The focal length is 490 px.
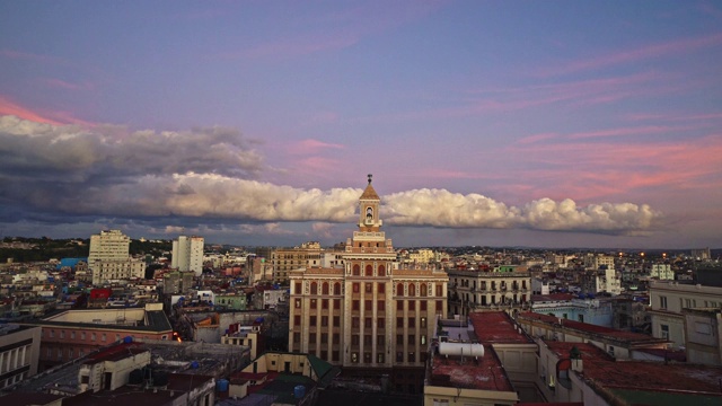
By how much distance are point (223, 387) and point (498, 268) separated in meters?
52.9

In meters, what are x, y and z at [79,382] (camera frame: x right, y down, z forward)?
(-15.77, 10.08, 27.30)

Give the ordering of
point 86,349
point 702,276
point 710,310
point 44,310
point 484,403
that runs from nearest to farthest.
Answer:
1. point 484,403
2. point 710,310
3. point 702,276
4. point 86,349
5. point 44,310

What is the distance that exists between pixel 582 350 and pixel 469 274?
4554 centimetres

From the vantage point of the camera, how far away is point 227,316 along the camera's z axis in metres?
68.1

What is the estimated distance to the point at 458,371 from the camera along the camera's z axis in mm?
24984

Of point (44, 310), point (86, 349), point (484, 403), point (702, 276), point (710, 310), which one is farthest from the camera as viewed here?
point (44, 310)

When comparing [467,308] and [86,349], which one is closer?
[86,349]

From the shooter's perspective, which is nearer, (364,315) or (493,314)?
(493,314)

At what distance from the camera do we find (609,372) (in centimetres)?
2153

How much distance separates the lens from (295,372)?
46.7 metres

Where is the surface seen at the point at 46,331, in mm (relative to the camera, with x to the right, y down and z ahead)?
(-36590, 14912, 56750)

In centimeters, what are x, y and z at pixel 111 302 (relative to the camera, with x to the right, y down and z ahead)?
(-3881, 1551, 7569)

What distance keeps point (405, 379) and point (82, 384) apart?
43.5 metres

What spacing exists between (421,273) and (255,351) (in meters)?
24.3

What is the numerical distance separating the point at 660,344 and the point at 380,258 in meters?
37.0

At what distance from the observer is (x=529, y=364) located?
30.0m

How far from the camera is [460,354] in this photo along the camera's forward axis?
89.6ft

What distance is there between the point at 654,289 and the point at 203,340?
51086 millimetres

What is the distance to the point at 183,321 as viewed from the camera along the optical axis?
73.4 m

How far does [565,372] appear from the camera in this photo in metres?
23.1

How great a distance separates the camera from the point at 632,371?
21.7m

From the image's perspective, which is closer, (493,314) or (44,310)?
(493,314)
